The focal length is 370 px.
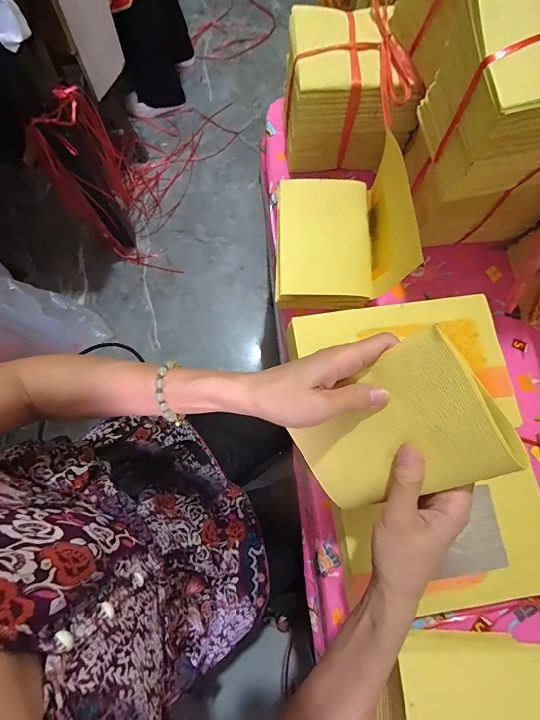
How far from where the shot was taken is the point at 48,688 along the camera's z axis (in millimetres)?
197

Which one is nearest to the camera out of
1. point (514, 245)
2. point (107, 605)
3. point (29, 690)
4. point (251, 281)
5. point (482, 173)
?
point (29, 690)

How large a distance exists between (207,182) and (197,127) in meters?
0.25

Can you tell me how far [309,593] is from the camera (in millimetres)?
469

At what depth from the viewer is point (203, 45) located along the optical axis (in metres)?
1.48

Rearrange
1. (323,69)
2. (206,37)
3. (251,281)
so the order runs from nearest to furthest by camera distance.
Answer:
(323,69)
(251,281)
(206,37)

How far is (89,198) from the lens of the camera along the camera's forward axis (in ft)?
3.45

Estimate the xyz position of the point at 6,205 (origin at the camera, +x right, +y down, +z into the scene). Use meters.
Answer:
(-0.850, -0.498, 1.175)

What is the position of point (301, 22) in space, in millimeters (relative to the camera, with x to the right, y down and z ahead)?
(38, -402, 436)

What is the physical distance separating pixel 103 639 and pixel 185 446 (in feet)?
1.14

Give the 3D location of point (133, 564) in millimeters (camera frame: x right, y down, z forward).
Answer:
(-120, 180, 323)

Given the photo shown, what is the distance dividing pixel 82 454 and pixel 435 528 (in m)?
0.37

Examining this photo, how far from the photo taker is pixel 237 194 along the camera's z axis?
4.496 ft

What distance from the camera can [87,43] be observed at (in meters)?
0.96

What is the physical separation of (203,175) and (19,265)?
736mm

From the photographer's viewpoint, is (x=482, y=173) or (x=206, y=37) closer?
(x=482, y=173)

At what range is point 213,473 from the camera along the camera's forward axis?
60.4 cm

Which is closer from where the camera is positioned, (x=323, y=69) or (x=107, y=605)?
(x=107, y=605)

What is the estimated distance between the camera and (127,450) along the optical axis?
1.670 ft

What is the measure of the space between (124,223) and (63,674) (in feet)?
3.82

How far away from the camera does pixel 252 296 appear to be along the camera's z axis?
127.9 centimetres

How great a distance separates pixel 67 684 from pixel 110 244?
1345 mm

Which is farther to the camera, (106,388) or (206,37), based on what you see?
(206,37)
